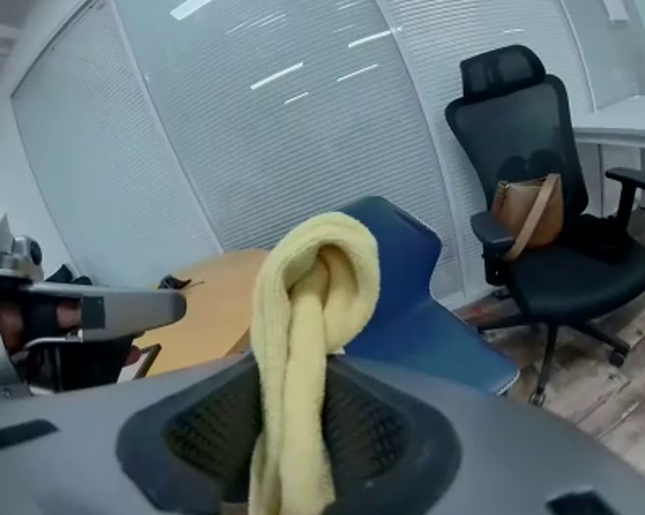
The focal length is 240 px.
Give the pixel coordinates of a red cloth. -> I can't spot any red cloth.
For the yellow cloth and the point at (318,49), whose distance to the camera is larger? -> The point at (318,49), by depth.
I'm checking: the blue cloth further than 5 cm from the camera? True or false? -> I don't see the blue cloth anywhere in the frame.
